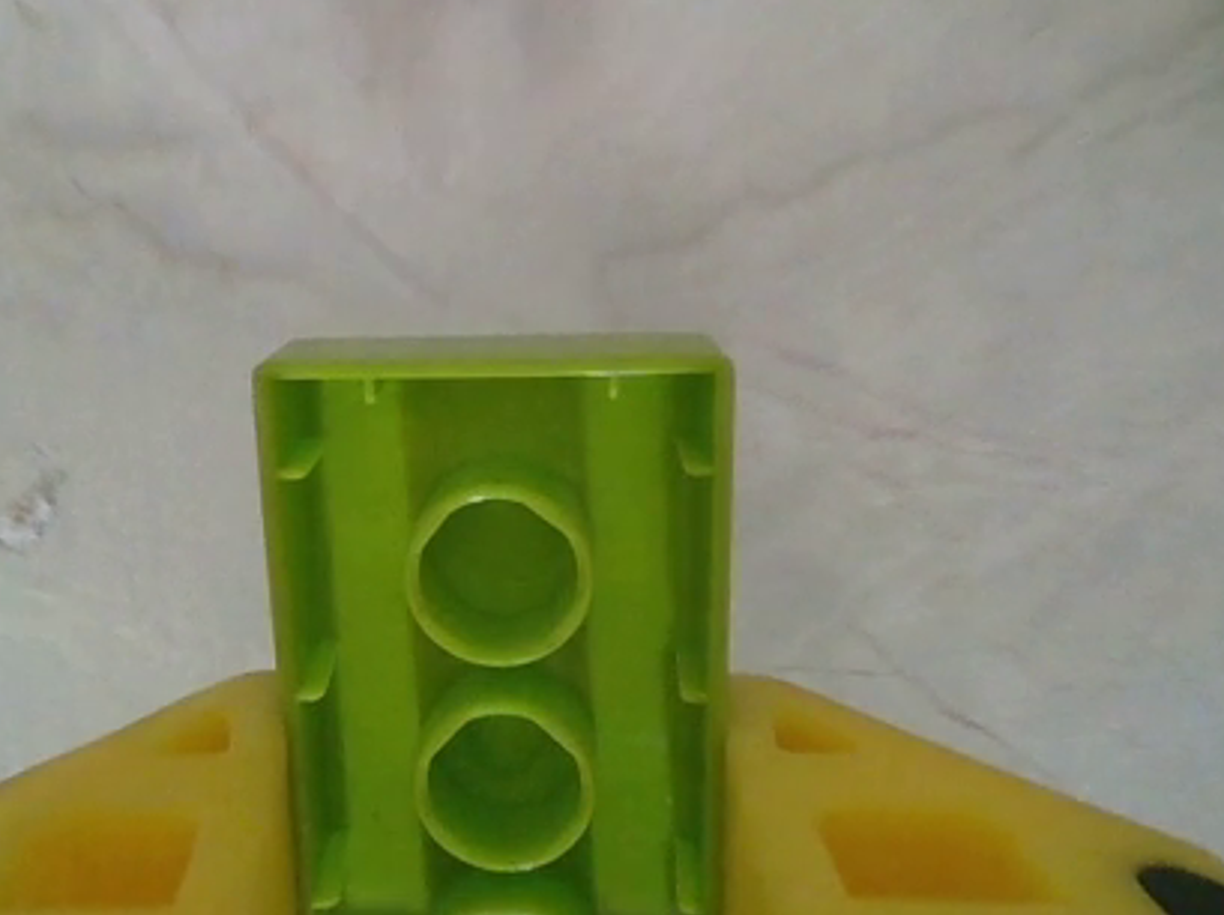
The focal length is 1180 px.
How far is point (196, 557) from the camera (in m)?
0.134
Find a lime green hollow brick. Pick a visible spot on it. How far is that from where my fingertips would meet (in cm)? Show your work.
Where the fingertips would meet: at (507, 746), depth: about 9.3 cm
Lime green hollow brick: at (498, 509), depth: about 8.0 cm
Ahead = object depth - fingertip depth = 8.0 - 9.3 = -1.3 cm
Right of the fingertips: about -0.1 cm
Down from the fingertips: about -2.1 cm
Total distance = sqrt(ahead^2 + right^2 + down^2) = sqrt((-1.3)^2 + (-0.1)^2 + (-2.1)^2) = 2.5 cm
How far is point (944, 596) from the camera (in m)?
0.128
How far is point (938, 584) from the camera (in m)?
0.128
